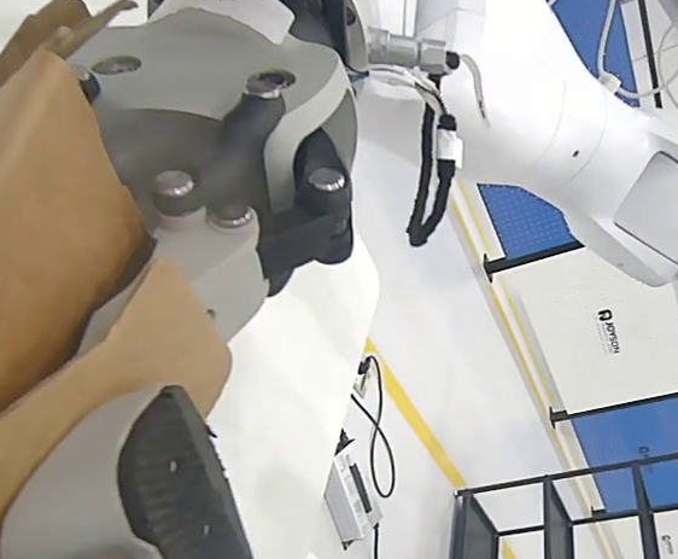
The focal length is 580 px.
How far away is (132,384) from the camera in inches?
4.44

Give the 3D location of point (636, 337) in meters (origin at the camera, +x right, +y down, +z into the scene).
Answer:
(1.867, 0.324, 3.417)

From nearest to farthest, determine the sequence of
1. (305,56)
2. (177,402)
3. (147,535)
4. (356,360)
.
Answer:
(147,535) < (177,402) < (305,56) < (356,360)

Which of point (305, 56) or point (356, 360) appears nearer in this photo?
point (305, 56)

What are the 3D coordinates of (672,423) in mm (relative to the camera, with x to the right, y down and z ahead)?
(2229, 915, 3475)

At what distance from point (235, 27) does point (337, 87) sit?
3.3 cm

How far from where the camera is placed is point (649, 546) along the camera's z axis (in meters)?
1.698

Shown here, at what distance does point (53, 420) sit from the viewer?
9.7 cm

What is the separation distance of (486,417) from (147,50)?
9.403 feet

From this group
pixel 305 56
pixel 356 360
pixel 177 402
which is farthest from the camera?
pixel 356 360

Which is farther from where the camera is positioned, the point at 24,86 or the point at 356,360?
the point at 356,360

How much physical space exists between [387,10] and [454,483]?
2.257 metres

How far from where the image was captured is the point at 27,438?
92mm

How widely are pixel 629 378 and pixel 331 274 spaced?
3.553 m

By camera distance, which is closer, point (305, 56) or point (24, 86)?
point (24, 86)

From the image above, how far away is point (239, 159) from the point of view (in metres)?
0.136

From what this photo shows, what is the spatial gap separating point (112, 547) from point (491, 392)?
309.3 cm

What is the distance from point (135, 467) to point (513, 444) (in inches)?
128.87

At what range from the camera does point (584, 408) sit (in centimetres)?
376.0

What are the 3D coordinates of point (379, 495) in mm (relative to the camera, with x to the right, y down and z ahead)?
(113, 669, 1748)

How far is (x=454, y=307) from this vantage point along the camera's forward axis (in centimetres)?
291.0

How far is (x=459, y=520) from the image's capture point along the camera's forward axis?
6.944 ft

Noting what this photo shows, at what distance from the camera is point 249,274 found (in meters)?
0.135
